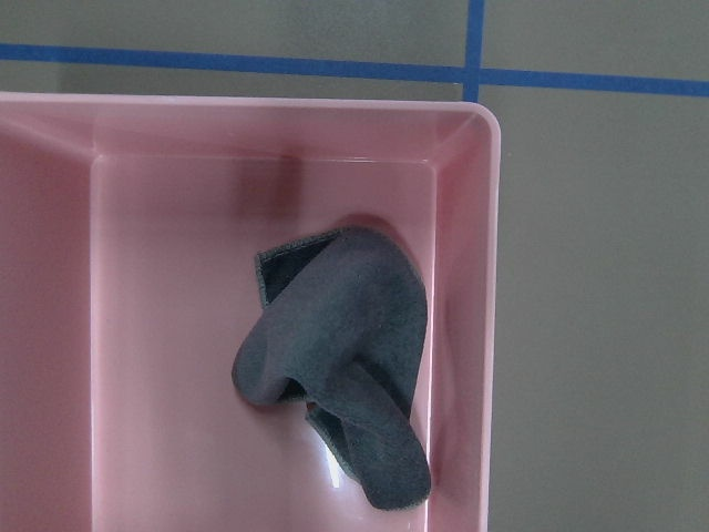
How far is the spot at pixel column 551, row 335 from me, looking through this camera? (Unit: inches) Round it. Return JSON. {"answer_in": 13}
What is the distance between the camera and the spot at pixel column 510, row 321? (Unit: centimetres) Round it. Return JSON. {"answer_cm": 34}
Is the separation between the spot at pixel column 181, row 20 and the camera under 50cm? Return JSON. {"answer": true}
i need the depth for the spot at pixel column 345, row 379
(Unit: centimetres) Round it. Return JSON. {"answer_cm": 28}
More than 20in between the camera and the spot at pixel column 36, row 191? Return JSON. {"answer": false}
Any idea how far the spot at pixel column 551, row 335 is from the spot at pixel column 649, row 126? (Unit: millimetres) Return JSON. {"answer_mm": 152}
